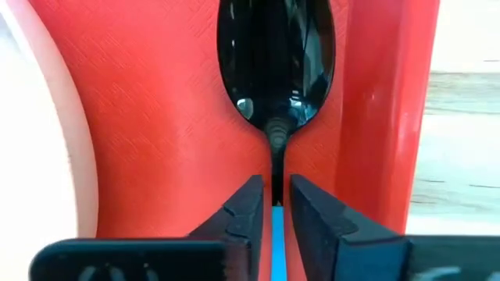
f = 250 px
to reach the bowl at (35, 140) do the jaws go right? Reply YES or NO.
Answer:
NO
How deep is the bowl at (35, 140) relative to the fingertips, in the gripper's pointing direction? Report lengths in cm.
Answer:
2.1
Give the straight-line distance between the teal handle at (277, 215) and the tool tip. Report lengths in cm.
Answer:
1.4
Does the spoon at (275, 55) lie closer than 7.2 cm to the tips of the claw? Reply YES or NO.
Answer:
YES
